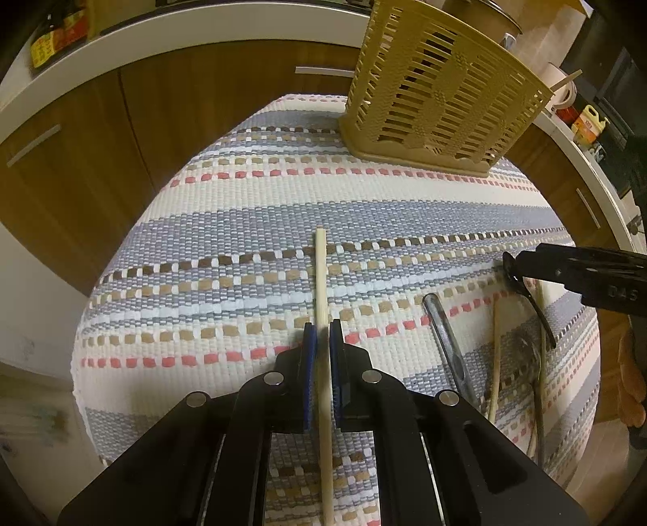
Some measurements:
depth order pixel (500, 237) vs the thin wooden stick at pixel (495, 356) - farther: pixel (500, 237)
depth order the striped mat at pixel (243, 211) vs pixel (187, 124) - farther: pixel (187, 124)
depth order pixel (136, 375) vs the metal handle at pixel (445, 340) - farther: metal handle at pixel (445, 340)
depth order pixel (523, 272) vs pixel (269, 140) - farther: pixel (269, 140)
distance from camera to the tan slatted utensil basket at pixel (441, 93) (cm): 14
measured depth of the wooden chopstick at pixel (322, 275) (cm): 15
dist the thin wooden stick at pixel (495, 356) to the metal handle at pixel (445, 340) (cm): 5
